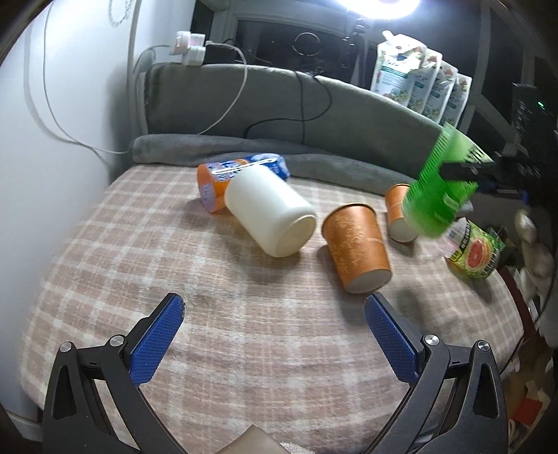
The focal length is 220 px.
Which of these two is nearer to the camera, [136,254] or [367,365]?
[367,365]

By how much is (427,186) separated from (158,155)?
0.429 meters

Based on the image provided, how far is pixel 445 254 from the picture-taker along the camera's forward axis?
0.302m

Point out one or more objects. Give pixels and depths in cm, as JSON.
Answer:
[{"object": "green cup", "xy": [439, 188], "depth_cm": 16.0}, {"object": "white cup", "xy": [272, 209], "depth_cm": 21.0}, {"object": "orange-blue cup", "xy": [227, 174], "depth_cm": 25.2}, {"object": "checked blanket", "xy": [174, 279], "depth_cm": 19.6}, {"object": "grey backrest", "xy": [279, 104], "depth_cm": 35.0}, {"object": "grey folded blanket", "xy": [243, 149], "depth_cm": 38.0}]

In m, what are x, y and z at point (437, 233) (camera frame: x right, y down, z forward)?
(0.178, 0.001, 0.186)

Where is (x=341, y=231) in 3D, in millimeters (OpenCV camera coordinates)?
(71, -1, 225)

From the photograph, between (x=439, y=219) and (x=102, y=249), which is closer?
(x=439, y=219)

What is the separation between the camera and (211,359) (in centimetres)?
14.7

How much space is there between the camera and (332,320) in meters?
0.193

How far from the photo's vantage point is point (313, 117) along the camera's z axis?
36.3 cm

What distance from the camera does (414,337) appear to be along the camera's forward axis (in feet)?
0.216

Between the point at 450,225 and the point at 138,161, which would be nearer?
the point at 450,225

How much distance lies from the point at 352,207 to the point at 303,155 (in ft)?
0.632

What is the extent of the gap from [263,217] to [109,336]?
19.3 cm

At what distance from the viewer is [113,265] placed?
0.188 meters

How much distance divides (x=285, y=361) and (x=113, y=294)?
0.177m

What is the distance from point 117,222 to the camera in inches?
9.38

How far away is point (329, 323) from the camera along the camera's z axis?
0.190m
